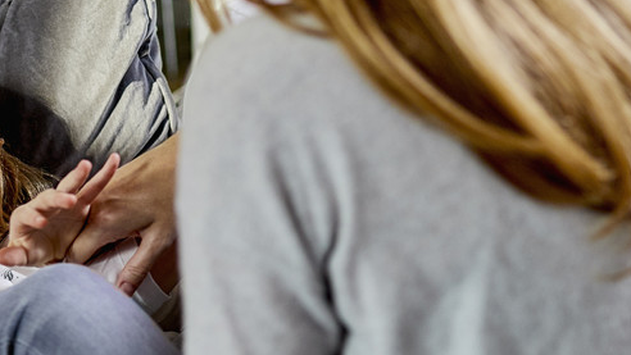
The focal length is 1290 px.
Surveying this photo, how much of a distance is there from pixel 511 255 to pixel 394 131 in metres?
0.09

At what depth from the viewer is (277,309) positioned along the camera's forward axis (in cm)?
71

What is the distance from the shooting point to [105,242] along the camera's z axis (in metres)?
1.47

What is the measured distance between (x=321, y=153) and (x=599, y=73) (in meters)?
0.17

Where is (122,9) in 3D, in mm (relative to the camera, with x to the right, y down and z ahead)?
(-245, -213, 1633)

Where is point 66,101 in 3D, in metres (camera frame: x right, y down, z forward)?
(-0.31, -0.10, 1.61)

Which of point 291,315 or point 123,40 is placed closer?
point 291,315

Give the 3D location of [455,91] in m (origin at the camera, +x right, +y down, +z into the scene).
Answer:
(0.08, -0.05, 0.71)

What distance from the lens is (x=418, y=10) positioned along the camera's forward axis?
73cm

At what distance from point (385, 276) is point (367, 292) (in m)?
0.01

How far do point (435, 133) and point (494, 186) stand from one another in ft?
0.14

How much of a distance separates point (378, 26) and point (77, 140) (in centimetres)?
94

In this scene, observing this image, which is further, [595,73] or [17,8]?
[17,8]

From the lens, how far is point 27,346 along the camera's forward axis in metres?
0.97

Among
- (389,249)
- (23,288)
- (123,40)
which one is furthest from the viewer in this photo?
(123,40)

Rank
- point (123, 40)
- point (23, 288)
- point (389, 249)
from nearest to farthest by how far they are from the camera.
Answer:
point (389, 249), point (23, 288), point (123, 40)

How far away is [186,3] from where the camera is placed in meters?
5.93

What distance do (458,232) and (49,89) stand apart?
100 centimetres

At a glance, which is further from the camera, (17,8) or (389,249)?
(17,8)

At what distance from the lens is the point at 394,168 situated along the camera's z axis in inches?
27.6

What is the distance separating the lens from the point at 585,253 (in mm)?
722

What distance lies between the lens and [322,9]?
0.73 meters

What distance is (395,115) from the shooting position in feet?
2.31
